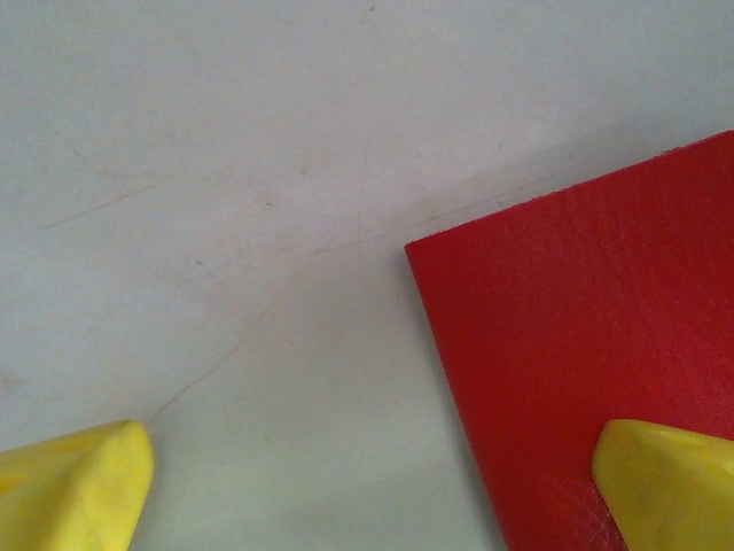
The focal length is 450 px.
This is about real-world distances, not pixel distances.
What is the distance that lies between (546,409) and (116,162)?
0.109 meters

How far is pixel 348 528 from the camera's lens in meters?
0.101

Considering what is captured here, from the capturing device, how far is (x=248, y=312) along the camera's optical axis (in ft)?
0.334

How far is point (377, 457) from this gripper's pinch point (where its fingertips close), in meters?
0.011

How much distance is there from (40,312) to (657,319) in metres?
0.133

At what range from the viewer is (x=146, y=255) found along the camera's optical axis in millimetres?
101

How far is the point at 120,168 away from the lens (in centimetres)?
10.2

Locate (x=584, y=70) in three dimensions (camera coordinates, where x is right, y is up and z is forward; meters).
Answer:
(0.051, 0.048, 0.106)

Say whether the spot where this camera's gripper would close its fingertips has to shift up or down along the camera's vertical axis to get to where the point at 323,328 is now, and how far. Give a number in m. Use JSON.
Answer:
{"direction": "up", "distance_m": 0.023}

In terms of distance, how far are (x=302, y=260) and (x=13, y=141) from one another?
7.1 centimetres

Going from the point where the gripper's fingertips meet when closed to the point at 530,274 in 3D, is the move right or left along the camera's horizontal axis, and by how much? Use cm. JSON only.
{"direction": "right", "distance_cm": 3.2}

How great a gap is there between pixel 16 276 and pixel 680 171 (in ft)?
0.477

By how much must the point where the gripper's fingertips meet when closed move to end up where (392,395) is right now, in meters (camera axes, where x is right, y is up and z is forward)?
(0.004, 0.008, 0.009)

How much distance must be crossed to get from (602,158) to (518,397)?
2.33 inches

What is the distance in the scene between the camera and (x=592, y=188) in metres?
0.094

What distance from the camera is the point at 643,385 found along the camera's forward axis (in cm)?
9.1

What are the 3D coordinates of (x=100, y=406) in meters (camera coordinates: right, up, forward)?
(-0.060, -0.030, 0.100)

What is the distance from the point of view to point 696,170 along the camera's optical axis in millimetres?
92

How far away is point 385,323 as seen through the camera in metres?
0.103

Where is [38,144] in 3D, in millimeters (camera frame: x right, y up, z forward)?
(-75, 30, 101)

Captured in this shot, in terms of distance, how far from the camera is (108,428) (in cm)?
8.7
